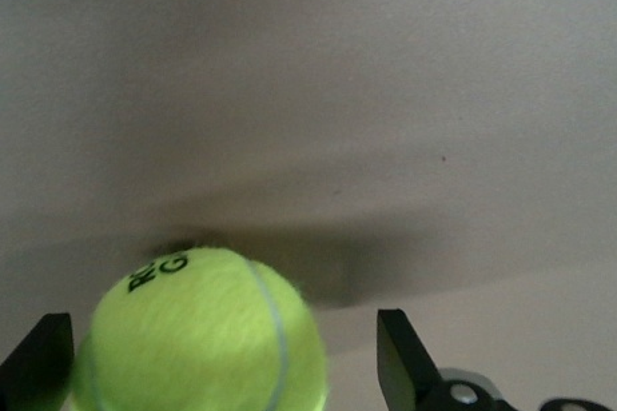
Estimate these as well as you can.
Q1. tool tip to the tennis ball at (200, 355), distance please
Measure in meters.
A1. roughly 0.043 meters

